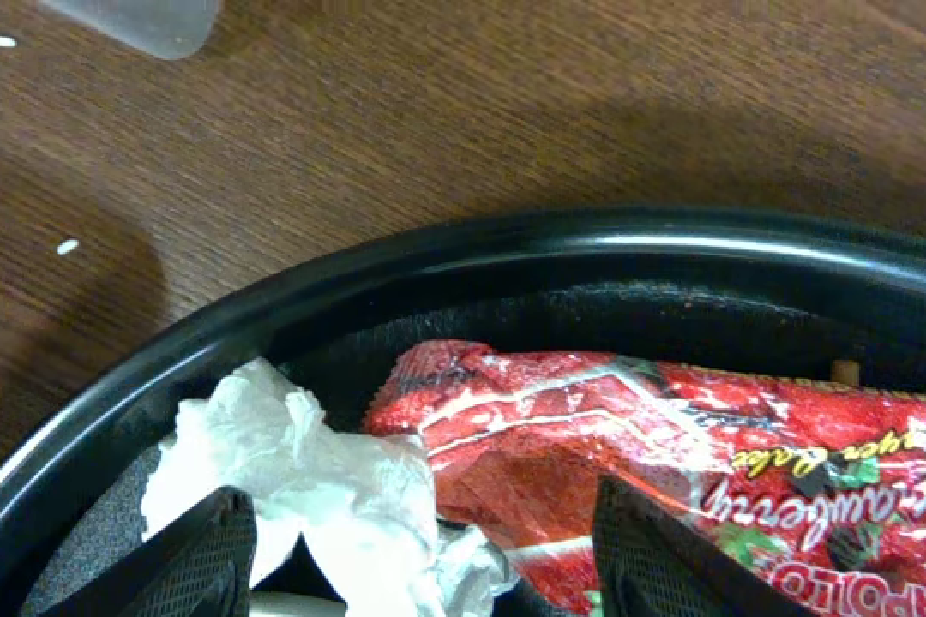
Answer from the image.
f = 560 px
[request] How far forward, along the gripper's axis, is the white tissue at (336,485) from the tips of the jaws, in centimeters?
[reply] Something like 0.7 cm.
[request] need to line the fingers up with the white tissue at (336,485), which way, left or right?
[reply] Confirmed: left.
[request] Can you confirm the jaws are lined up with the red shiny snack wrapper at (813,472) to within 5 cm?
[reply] No.
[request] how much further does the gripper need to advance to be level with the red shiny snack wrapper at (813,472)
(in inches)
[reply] 0.4 in in the pointing direction.
